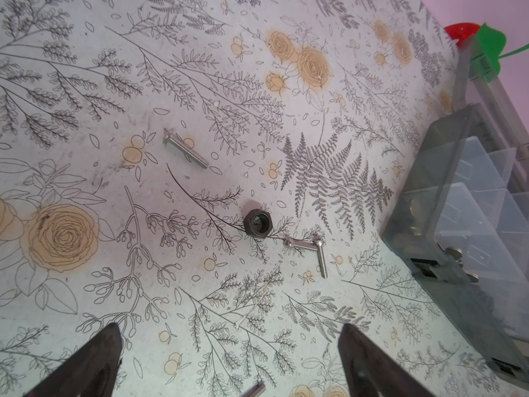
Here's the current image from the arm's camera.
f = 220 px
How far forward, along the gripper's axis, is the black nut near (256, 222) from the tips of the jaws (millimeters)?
100 mm from the fingertips.

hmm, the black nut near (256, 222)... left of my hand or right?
Right.

